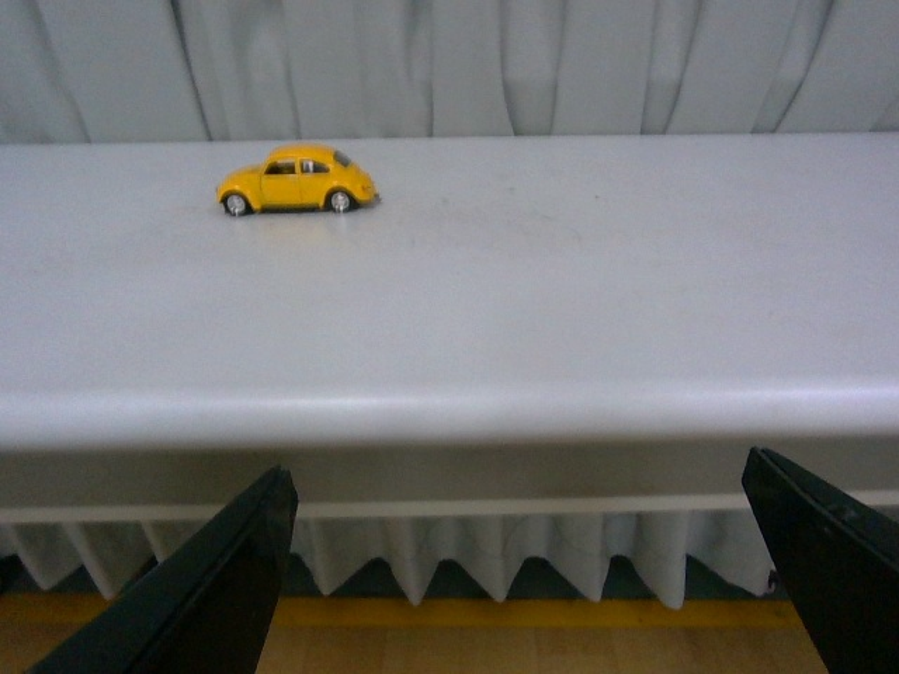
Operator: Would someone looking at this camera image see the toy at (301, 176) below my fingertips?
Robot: no
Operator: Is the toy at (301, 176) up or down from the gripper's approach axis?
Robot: down
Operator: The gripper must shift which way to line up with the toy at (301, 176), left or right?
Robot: left
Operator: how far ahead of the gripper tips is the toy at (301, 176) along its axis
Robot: about 360 millimetres
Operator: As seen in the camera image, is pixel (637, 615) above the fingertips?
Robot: no
